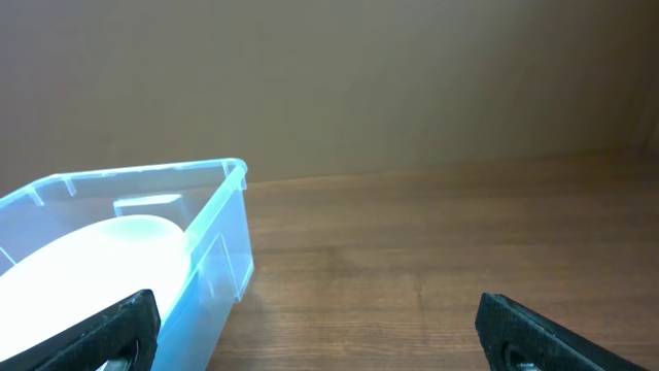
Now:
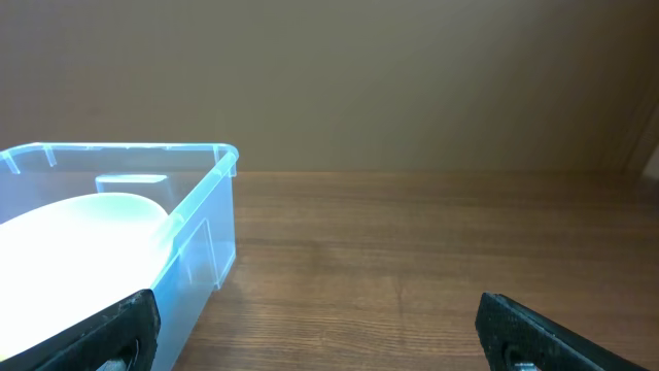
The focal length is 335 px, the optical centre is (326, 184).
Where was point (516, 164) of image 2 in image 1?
[529, 150]
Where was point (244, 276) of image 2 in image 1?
[263, 287]
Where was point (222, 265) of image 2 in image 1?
[241, 277]
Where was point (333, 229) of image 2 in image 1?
[347, 232]
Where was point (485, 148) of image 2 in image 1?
[495, 137]
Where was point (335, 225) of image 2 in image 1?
[349, 228]
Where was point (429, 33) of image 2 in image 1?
[426, 27]
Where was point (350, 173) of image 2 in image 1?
[361, 175]
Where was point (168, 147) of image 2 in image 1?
[178, 167]
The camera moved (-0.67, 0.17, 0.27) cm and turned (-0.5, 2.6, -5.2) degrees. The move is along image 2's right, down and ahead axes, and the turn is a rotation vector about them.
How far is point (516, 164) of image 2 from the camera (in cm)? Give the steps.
In image 1: (529, 150)
Lens distortion: small
With the camera's turn undone = (529, 150) rotated by (0.5, -2.6, 5.2) degrees = (511, 165)
Disparity in x = 511 - 516 = -5 px, too small to triangulate
Depth ≈ 62.6 cm
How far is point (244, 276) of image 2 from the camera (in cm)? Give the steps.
In image 1: (263, 287)
Lens distortion: small
With the camera's turn undone = (263, 287) rotated by (0.5, -2.6, 5.2) degrees = (238, 278)
Disparity in x = 238 - 244 = -6 px, too small to triangulate
Depth ≈ 38.0 cm
